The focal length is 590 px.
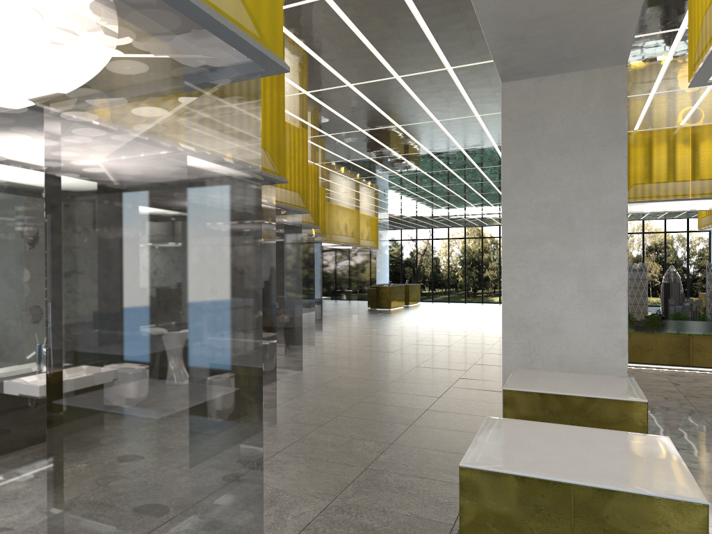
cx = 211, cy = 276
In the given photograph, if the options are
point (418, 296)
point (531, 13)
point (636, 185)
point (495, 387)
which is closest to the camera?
point (531, 13)

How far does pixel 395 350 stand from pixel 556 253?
31.9 feet

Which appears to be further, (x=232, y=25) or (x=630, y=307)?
(x=630, y=307)

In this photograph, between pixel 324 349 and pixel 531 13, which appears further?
pixel 324 349

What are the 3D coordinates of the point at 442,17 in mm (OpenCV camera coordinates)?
(3159, -3531, 8090)

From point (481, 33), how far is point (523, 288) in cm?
385

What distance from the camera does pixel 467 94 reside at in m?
11.7

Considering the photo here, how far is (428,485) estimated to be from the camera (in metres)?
6.73

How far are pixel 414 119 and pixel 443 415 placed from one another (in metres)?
6.91

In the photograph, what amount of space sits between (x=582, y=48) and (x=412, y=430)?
5801 mm

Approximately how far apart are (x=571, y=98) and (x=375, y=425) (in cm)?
571

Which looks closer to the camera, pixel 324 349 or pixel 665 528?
pixel 665 528

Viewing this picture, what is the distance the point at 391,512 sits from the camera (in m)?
5.97

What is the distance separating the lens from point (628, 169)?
1486cm

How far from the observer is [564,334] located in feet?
28.9

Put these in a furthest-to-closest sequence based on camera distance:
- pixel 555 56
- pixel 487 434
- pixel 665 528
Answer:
1. pixel 555 56
2. pixel 487 434
3. pixel 665 528

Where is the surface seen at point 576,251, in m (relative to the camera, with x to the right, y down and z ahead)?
(5.37, -0.36, 8.73)

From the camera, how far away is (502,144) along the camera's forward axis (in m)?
9.23

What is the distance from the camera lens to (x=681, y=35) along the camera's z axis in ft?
29.1

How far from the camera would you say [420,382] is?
1305 cm

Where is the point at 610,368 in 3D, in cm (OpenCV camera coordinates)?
(573, 133, 853)

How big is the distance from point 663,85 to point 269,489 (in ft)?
35.4

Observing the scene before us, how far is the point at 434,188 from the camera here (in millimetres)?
24815
